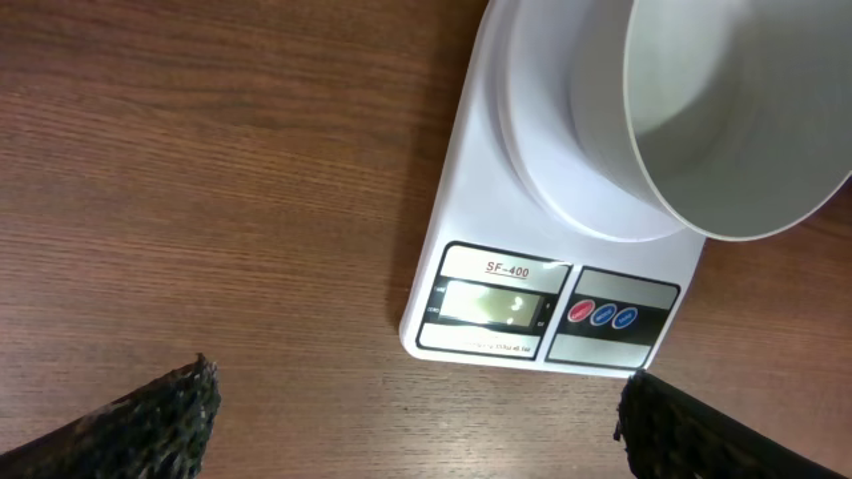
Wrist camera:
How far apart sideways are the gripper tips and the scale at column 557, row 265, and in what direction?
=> Best guess: 64 millimetres right.
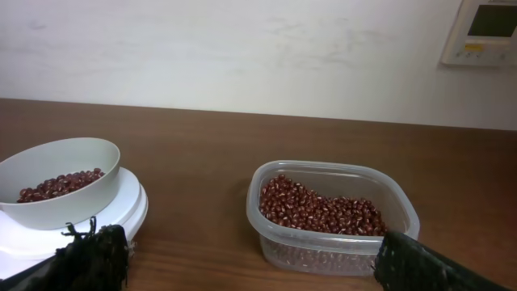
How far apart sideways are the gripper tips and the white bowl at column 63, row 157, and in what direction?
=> Best guess: 239 millimetres left.
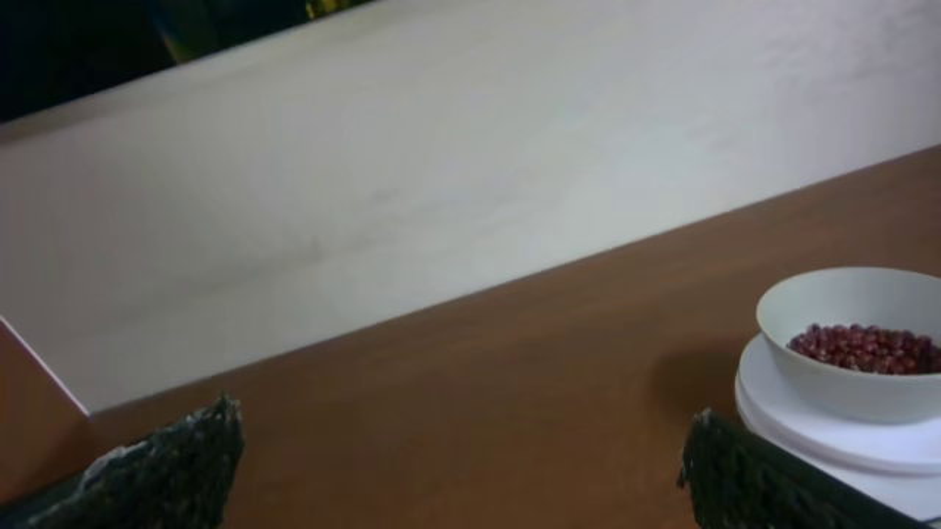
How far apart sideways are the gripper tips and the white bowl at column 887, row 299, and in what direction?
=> Best guess: 292 millimetres right.
